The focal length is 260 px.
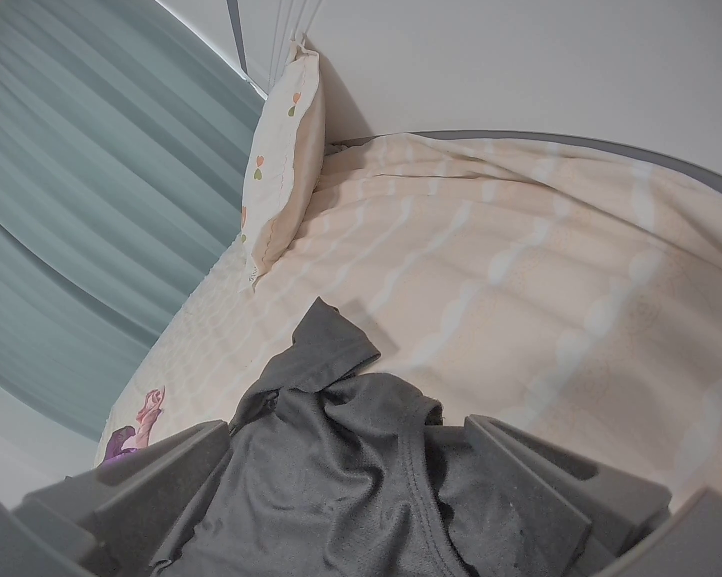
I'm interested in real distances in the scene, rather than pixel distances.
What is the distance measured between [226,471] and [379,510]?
0.181m

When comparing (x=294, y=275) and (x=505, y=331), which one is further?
(x=294, y=275)

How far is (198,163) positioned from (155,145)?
248 millimetres

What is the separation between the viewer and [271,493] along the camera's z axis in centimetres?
16.2

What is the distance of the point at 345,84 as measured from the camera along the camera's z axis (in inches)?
13.96

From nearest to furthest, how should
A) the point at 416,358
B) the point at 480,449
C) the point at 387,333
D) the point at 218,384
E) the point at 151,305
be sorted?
the point at 480,449, the point at 416,358, the point at 387,333, the point at 218,384, the point at 151,305

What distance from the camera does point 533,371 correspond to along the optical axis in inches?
4.81

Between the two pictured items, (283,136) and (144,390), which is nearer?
(283,136)

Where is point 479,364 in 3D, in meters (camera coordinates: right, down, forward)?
(0.072, 0.045, 0.146)

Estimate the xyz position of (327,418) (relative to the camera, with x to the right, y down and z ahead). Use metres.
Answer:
(-0.022, 0.088, 0.162)

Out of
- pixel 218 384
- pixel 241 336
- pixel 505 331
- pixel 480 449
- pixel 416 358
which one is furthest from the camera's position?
pixel 241 336

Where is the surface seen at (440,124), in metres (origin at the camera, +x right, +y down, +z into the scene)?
(0.100, -0.199, 0.279)

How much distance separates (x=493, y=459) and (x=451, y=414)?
0.230 feet

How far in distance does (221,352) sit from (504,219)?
440 millimetres

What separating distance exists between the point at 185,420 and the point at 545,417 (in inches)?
18.88

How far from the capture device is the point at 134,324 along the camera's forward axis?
1.309 m

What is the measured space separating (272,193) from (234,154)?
1.051m

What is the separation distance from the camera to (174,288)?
1320mm

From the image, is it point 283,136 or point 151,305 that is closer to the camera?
point 283,136

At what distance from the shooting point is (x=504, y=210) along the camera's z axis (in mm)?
201

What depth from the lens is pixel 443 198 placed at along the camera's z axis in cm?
26.4

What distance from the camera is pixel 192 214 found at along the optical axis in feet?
3.923

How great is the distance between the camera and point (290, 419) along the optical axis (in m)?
0.193
